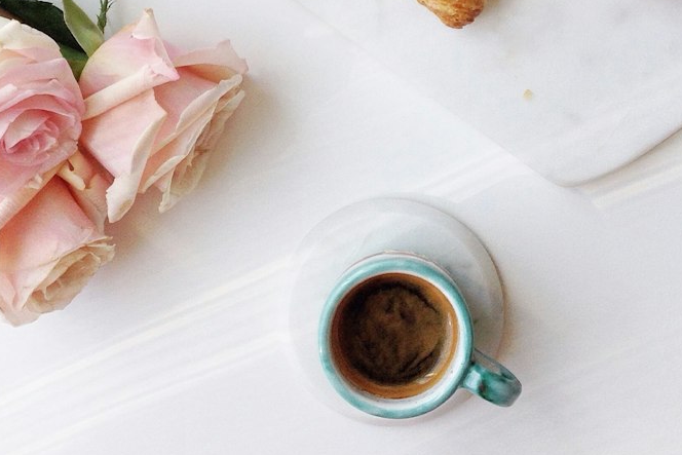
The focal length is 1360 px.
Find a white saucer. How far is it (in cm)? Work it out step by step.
Location: (387, 237)
Opposite edges: (290, 302), (488, 253)
Size in pixels = sqrt((488 - 290)^2 + (302 - 253)^2) = 204 px
Real size: about 8.4 cm
Distance = focal length * real size / size in pixels = 1360 * 8.4 / 204 = 56.0 cm
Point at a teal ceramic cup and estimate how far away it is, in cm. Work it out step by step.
Location: (406, 340)
Opposite edges: (329, 297), (510, 402)
Size in pixels = sqrt((510 - 329)^2 + (402 - 297)^2) = 209 px
Real size: about 8.3 cm
Distance = focal length * real size / size in pixels = 1360 * 8.3 / 209 = 54.0 cm
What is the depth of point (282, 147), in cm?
56.7
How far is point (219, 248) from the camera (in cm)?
57.1
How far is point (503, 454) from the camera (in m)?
0.57
